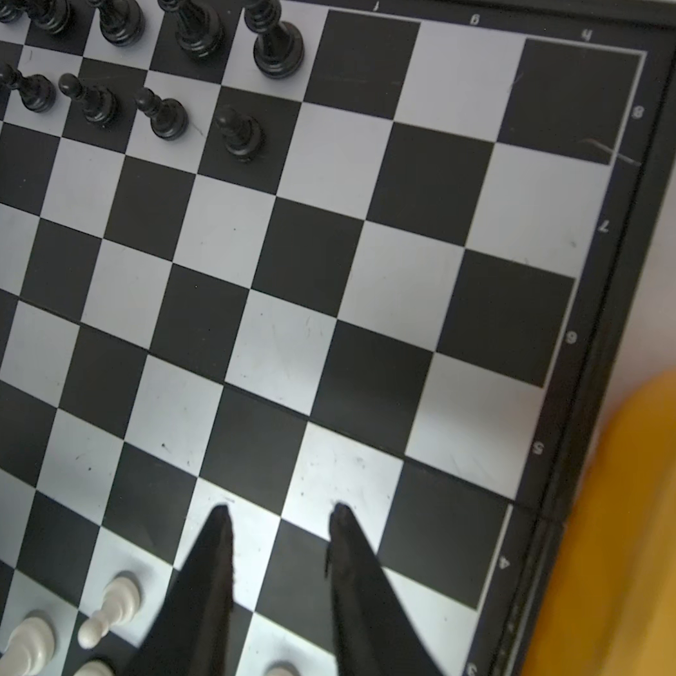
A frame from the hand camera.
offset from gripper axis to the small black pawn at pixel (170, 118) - Left 1.6 inches, up 2.5 inches
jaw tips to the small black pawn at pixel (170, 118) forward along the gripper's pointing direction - 4.8 inches
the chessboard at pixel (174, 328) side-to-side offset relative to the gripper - Left 1.6 inches
